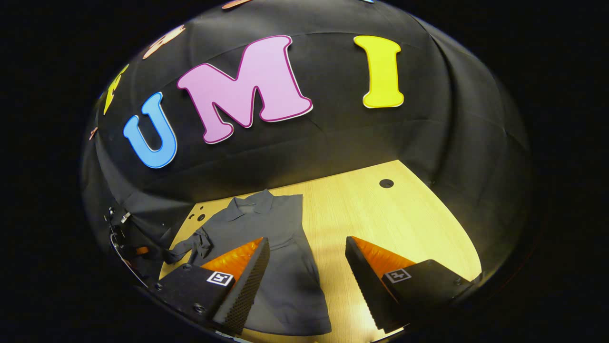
Work out how far the light wooden table seen at column 395, row 215 is from the camera's viewpoint. -> 38.2 cm
Can you tell me which is farther away, the grey collared shirt seen at column 274, row 247 or the black cloth wall seen at column 333, row 143? -> the black cloth wall
The surface at column 240, row 181 or the surface at column 359, row 113, which one's closer? -> the surface at column 359, row 113
Checking: how far is the surface at column 260, row 228 from my camera right now? -> 46.5 cm
Let me know the depth of the surface at column 245, row 195. -> 65.7 cm
depth of the surface at column 264, row 141 -> 46.0 cm
